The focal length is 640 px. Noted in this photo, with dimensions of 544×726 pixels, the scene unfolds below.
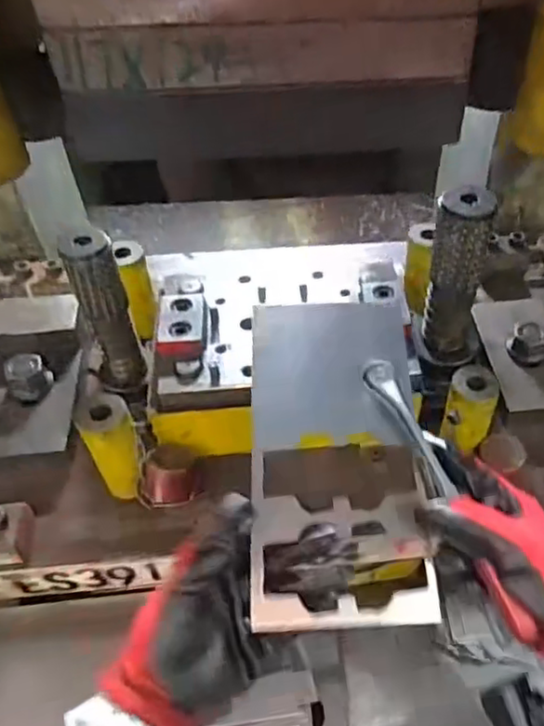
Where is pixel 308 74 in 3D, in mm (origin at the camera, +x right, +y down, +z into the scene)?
(22, -154, 373)

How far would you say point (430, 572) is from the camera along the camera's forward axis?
398 mm

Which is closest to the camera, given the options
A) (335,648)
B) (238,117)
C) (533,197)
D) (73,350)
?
(335,648)

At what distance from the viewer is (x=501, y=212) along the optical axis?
39.75 inches

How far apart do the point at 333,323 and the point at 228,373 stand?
0.325ft

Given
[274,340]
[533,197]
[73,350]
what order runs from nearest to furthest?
[274,340], [73,350], [533,197]

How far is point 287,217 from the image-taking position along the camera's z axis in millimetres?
1452

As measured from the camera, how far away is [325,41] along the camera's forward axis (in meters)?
0.36

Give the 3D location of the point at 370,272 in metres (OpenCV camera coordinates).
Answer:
(0.098, -0.087, 0.639)

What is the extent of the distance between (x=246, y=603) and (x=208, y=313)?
280 millimetres

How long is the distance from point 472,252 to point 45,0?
33.0 cm

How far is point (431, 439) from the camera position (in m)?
0.44

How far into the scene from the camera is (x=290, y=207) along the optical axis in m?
1.49

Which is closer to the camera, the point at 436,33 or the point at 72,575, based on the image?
the point at 436,33

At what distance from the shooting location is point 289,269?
0.65 meters

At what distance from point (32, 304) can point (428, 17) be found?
490 mm

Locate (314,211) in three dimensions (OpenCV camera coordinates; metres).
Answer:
(0.100, -0.326, 1.468)

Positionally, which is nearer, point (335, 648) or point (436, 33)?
point (436, 33)

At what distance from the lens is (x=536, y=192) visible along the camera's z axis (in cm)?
99.9

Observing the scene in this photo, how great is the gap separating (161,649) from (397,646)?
0.30m

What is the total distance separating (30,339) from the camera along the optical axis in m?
0.70

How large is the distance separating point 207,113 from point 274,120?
0.20 meters
